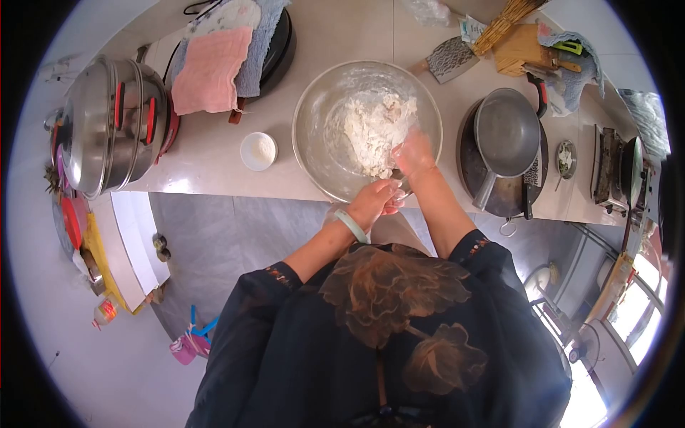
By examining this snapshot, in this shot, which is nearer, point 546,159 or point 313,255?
point 313,255

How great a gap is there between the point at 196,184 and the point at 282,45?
1.536ft

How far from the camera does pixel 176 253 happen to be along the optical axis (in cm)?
139.3

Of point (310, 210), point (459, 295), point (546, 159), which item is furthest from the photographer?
point (310, 210)

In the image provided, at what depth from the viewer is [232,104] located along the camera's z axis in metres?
0.34

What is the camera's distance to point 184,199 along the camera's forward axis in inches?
48.77

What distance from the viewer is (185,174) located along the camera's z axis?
0.55m

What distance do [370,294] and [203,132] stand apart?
57.8 cm

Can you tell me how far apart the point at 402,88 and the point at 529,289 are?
2.00 m

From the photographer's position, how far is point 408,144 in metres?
0.34

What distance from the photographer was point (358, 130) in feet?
1.45

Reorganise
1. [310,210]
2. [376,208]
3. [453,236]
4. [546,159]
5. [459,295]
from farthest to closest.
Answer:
[310,210]
[546,159]
[376,208]
[453,236]
[459,295]

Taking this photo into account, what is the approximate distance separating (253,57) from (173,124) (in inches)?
13.33

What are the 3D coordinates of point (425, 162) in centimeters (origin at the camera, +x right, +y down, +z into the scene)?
(13.9, -7.5, 33.5)

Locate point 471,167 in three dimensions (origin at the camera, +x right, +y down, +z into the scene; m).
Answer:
(0.314, -0.100, 0.452)

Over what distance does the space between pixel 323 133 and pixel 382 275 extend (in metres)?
0.36

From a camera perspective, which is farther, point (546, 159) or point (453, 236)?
point (546, 159)

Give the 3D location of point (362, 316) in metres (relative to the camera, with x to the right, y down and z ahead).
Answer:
(0.022, 0.107, 0.198)

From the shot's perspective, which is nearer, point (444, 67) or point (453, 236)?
point (453, 236)

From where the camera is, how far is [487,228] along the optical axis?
3.873 feet

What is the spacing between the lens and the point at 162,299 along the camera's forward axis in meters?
1.23

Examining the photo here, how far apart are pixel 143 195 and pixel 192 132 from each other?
133.3cm

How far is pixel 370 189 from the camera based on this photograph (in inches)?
15.35
